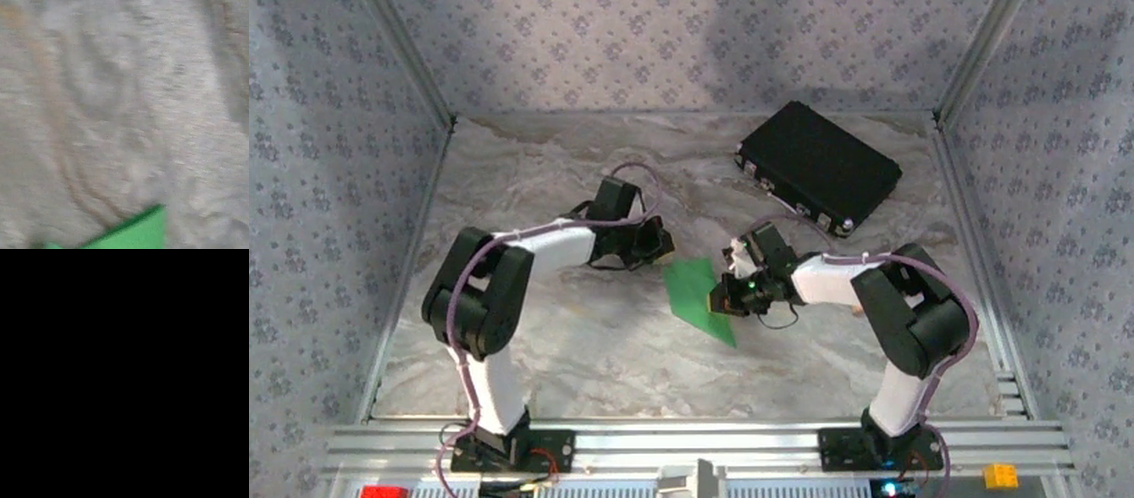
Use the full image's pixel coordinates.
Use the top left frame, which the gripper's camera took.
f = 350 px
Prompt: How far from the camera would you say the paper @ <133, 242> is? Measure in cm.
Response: Approximately 15.0cm.

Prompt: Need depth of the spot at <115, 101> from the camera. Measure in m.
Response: Approximately 0.135m.

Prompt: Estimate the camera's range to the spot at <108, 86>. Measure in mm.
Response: Approximately 131mm.

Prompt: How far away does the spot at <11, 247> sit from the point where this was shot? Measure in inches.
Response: Approximately 4.3in.

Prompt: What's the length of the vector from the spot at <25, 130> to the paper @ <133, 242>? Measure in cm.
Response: Approximately 7.5cm.

